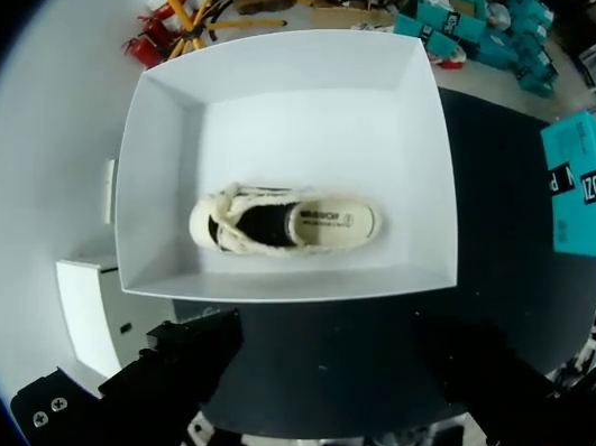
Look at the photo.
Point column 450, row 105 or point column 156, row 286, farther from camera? Checking point column 450, row 105 against point column 156, row 286, the farther from the camera turns out to be point column 450, row 105.
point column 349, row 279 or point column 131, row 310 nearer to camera Comparing point column 349, row 279 and point column 131, row 310, the smaller distance from the camera belongs to point column 349, row 279.
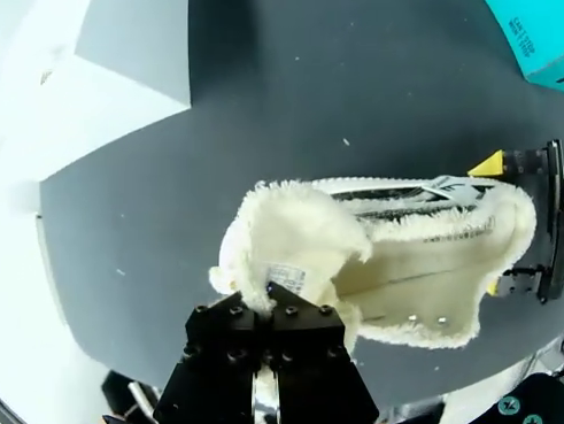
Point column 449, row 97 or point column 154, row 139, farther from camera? Checking point column 449, row 97 against point column 154, row 139, the farther from the camera turns out to be point column 154, row 139.
